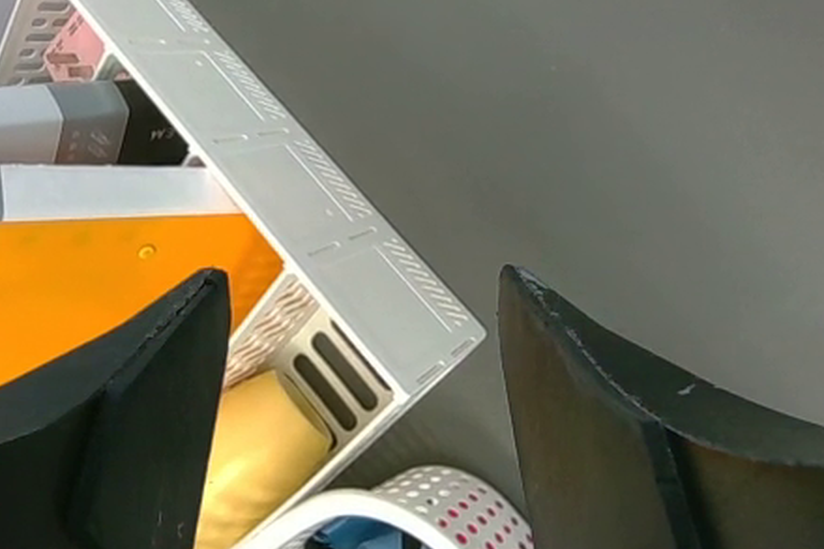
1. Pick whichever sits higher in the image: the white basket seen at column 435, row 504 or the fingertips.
the fingertips
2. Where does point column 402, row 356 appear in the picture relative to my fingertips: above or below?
below
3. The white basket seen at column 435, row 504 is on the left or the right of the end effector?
right
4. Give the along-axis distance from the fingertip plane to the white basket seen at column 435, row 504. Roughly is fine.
3 centimeters
